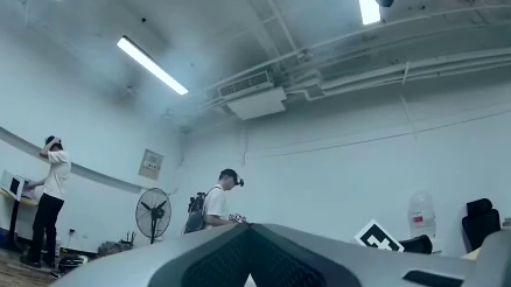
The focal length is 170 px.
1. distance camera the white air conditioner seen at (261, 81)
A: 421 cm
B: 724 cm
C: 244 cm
C
